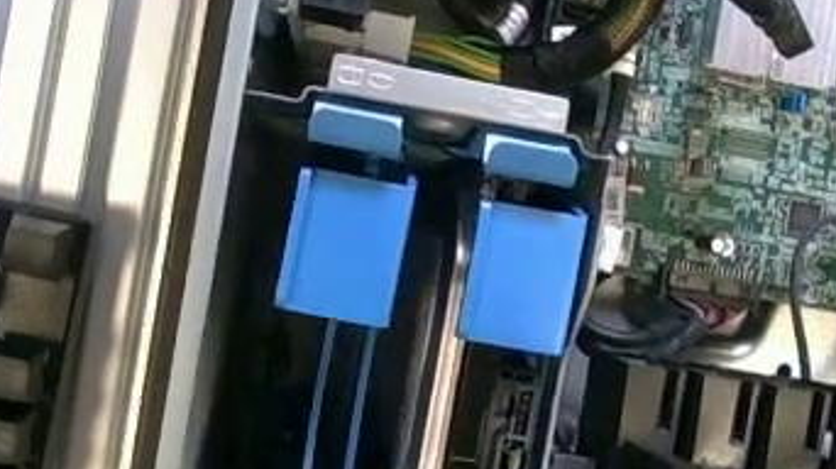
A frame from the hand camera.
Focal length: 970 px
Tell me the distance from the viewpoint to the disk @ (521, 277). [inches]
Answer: It's 6.9 inches away.
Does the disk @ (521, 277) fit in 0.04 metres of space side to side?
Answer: Yes.
